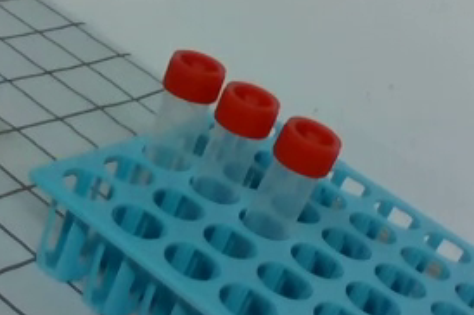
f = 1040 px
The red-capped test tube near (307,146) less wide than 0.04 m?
Yes
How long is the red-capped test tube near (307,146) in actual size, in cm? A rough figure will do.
6 cm
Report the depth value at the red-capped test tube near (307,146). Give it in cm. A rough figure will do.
48 cm
